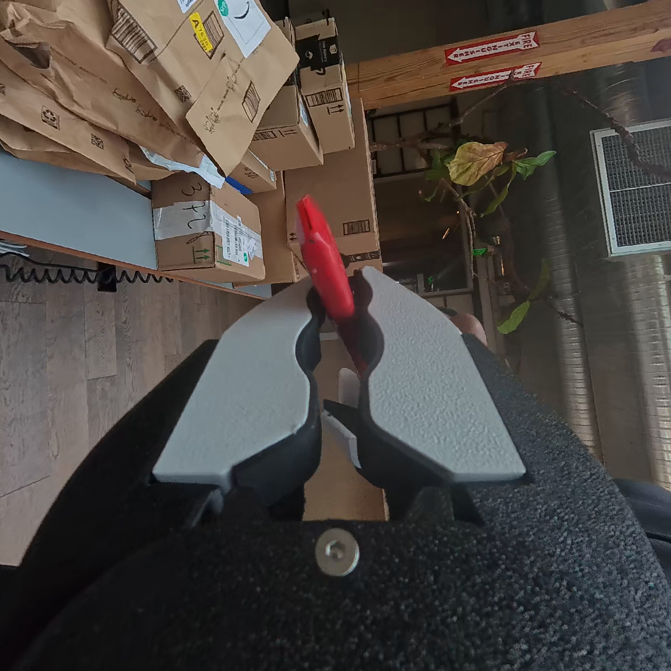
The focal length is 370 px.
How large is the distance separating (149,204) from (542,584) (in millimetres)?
916

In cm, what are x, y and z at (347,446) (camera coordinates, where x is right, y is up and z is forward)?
(0.6, -5.3, 18.4)

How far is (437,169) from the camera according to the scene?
5.864 feet

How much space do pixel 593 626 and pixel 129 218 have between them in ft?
2.821

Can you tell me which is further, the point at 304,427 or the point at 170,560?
the point at 304,427

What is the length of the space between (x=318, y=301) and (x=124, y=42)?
567 millimetres

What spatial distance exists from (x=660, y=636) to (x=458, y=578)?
0.025 metres

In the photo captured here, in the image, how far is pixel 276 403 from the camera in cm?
7.8

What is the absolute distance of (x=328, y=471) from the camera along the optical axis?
375.6 centimetres

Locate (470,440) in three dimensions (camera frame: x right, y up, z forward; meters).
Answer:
(0.025, -0.019, 0.070)

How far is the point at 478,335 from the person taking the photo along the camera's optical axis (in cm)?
34.9

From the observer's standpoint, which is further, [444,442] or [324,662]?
[444,442]

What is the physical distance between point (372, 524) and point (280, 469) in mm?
23

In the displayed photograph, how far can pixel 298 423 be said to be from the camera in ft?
0.242

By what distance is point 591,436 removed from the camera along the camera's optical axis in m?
2.868

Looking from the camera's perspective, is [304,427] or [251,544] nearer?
[251,544]

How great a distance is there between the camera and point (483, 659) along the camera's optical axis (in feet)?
0.144

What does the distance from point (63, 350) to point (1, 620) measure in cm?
165.5

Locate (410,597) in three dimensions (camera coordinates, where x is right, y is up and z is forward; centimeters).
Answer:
(0.9, -3.2, 4.8)

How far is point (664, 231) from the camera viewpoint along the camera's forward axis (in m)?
1.815

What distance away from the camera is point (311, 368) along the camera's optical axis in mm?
109
